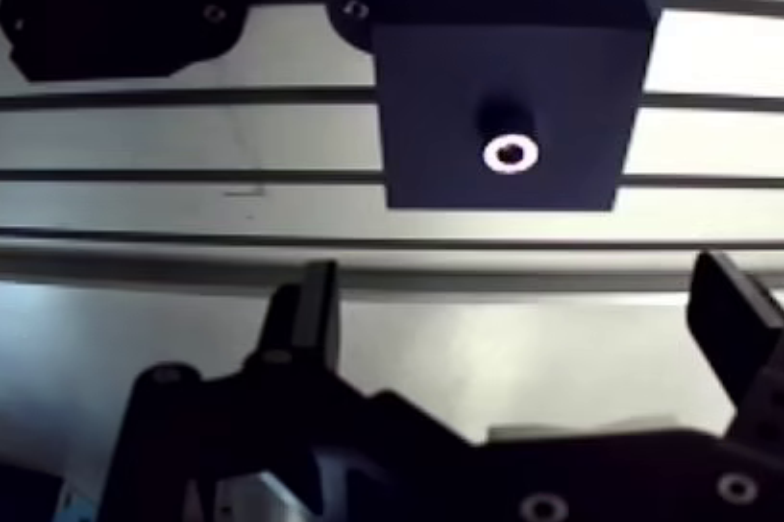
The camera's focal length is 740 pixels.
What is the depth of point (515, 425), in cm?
51.1
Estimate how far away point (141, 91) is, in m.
0.308
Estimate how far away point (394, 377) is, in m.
0.458
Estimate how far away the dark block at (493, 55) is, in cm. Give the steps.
Actual size ≈ 7.4 cm
Edges: (370, 54), (649, 57)
Size in the image = sqrt((649 - 370)^2 + (57 - 54)^2) = 279 px
Distance = focal length * actual size / size in the image = 740 * 7.4 / 279 = 19.6 cm
